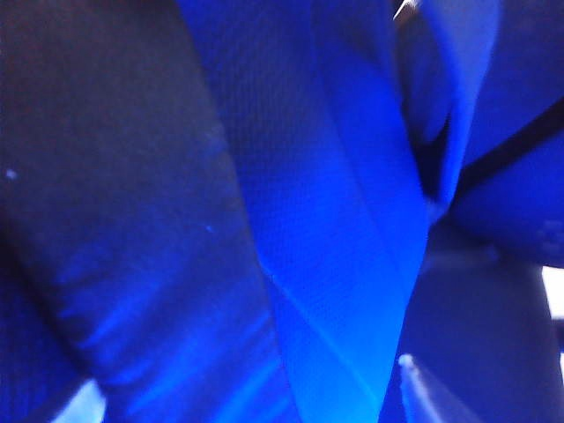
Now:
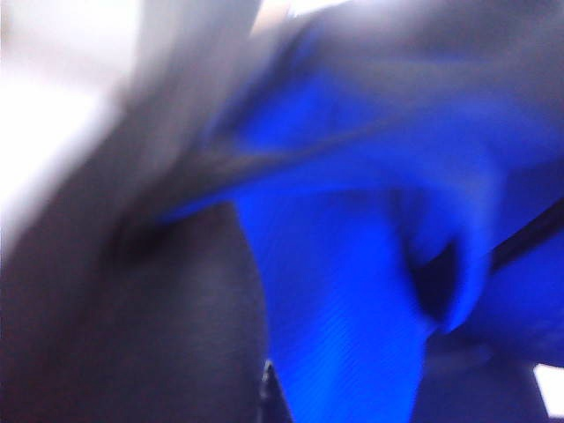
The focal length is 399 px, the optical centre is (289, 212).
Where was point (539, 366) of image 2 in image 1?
[546, 270]
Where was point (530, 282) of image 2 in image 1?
[546, 178]
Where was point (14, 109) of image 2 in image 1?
out of view
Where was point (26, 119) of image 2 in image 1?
out of view
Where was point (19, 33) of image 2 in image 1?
out of view
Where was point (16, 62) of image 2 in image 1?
out of view
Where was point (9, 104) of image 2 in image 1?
out of view
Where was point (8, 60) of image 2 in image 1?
out of view
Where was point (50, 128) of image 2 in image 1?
out of view
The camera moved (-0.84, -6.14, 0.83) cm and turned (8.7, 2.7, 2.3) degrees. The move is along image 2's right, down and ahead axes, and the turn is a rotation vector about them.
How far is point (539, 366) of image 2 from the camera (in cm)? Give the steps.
Same point in image 1: (546, 270)
Lens distortion: small
Corrected for the turn = (546, 270) rotated by (-8.7, -2.7, -2.3) degrees = (531, 321)
Shift in y = 321 - 366 = -45 px
Pixels from centre = 321 - 212 = 109 px
Depth = (focal length * move down - pixels from centre * move ahead) / shift = (399 * (-6.14) - 109 * 0.83) / (-45) = (-2449.86 - 90.47) / (-45) = -2540.33 / (-45) = 56.5 cm
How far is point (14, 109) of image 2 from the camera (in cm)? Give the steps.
Same point in image 1: out of view, so can't triangulate
Depth ~ 20.4 cm
